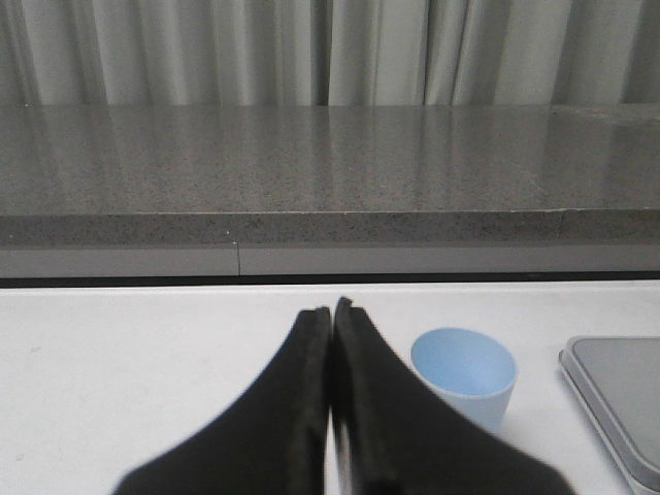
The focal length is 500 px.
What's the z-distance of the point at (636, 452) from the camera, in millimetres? approx. 348 mm
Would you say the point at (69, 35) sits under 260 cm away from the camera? yes
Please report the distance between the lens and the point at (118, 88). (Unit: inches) approx. 45.3 in
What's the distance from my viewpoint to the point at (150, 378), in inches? approx. 18.4 in
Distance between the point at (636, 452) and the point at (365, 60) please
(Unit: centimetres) approx. 101.5 cm
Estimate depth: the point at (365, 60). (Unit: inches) approx. 47.1 in
